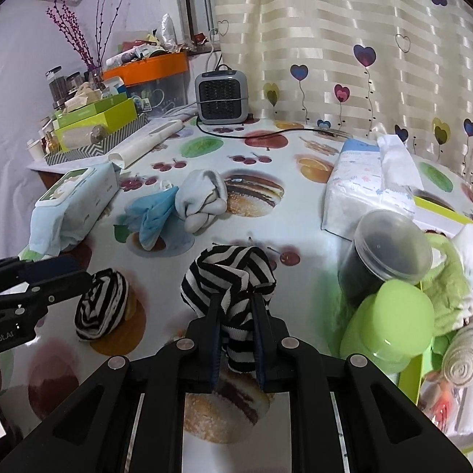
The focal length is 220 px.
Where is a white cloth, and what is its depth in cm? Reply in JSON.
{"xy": [202, 196], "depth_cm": 21.6}
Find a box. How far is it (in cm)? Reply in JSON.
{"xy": [108, 102], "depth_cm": 47.5}
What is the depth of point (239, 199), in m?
0.274
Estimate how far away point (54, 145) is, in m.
0.552
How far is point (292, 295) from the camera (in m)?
0.183
